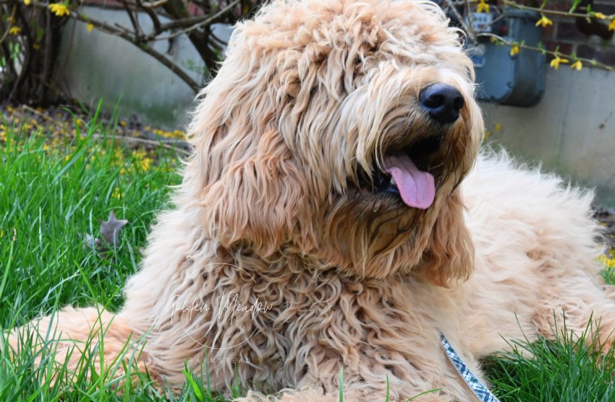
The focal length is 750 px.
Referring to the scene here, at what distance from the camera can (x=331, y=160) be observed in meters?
2.38

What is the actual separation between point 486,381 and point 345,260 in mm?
838

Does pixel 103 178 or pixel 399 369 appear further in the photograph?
pixel 103 178

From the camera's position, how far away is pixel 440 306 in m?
2.72

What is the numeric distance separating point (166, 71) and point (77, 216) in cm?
462

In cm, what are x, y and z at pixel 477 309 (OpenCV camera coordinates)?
(71, 45, 312)

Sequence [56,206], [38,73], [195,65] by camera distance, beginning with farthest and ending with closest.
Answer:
[38,73], [195,65], [56,206]

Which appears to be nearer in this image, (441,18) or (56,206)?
(441,18)

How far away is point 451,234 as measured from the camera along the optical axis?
2.64 metres

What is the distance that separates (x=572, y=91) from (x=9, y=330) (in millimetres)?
4560

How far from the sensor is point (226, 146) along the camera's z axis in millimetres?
2455

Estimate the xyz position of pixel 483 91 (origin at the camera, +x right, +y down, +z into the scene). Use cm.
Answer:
(132, -82, 560)

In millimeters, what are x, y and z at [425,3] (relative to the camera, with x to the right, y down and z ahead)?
(432, -721, 2738)

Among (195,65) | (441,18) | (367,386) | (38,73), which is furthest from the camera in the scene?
(38,73)

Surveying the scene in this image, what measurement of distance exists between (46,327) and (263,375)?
816 millimetres

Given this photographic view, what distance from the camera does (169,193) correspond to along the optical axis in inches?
151

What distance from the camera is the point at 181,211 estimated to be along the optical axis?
2.77 meters

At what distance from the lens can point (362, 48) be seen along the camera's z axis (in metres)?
2.43

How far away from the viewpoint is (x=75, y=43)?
9047mm

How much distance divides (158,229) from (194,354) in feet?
2.30

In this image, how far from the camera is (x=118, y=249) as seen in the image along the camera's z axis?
3613 millimetres

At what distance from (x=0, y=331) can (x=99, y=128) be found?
3083mm

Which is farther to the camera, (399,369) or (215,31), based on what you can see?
(215,31)
